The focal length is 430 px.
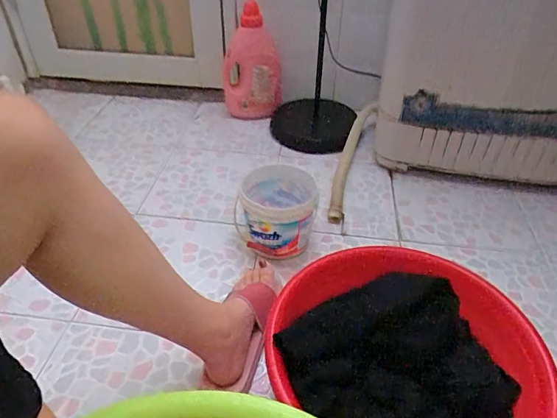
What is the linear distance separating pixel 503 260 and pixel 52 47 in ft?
4.156

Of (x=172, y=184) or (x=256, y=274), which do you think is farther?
(x=172, y=184)

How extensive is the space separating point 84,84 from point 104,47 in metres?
0.127

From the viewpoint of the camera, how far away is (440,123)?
36.73 inches

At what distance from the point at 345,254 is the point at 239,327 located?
0.656 feet

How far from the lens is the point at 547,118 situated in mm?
902

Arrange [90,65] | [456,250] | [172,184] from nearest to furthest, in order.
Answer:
[456,250] → [172,184] → [90,65]

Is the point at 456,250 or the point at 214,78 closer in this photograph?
the point at 456,250

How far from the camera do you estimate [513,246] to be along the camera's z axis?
88.6cm

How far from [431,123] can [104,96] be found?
3.010 ft

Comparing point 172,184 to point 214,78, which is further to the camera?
point 214,78

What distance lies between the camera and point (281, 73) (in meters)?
1.082

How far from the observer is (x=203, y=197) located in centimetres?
99.1

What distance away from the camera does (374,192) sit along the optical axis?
39.11 inches

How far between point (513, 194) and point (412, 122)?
283mm

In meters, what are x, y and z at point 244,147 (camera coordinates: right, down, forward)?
(-0.087, -0.160, 1.130)

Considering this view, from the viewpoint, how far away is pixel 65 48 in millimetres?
1223

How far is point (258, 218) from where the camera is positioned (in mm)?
815

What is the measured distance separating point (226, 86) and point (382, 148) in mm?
519

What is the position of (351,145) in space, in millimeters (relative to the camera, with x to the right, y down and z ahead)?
(197, -173, 1183)

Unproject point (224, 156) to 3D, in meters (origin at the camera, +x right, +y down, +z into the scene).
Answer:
(-0.138, -0.134, 1.108)

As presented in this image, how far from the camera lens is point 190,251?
877 millimetres

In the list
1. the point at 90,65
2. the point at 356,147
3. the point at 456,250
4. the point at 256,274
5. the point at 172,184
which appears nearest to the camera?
the point at 256,274
